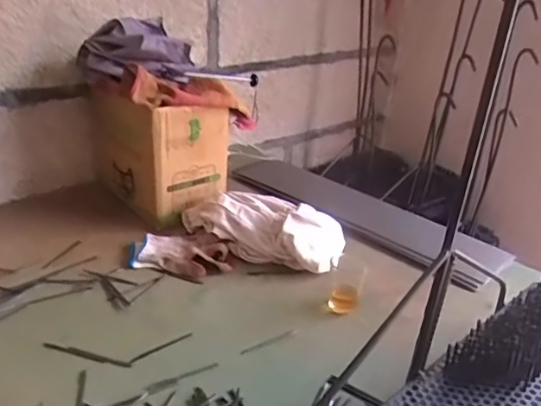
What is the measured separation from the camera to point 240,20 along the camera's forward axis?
1375mm

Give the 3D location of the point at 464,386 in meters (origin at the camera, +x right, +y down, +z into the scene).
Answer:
(0.213, 0.201, 0.578)

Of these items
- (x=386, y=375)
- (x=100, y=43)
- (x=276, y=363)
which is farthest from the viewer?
(x=100, y=43)

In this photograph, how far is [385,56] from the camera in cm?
177.8

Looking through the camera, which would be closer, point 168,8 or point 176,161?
point 176,161

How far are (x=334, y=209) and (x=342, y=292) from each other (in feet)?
1.495

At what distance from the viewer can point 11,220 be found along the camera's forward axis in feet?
3.337

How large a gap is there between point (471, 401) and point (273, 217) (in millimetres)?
502

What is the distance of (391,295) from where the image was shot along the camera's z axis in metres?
0.866

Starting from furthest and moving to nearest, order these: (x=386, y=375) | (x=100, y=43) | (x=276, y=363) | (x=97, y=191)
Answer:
(x=97, y=191) > (x=100, y=43) > (x=386, y=375) > (x=276, y=363)

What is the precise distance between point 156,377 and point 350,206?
2.276ft

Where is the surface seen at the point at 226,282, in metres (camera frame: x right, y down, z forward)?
(-0.072, 0.132, 0.871)

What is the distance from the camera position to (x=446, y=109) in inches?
56.16

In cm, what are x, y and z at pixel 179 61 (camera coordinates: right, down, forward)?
(-16.6, -25.7, 98.4)

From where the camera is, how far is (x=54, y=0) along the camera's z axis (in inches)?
40.63

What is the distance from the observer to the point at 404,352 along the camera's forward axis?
0.843 meters

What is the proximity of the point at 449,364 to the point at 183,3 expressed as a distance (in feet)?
3.124

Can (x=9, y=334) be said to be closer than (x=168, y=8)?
Yes

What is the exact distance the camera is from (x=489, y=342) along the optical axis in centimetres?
59.1

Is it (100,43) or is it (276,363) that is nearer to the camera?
(276,363)

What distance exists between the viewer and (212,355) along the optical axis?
2.355 feet

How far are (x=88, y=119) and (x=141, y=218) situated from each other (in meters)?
0.231

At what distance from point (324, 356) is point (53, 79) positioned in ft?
2.503
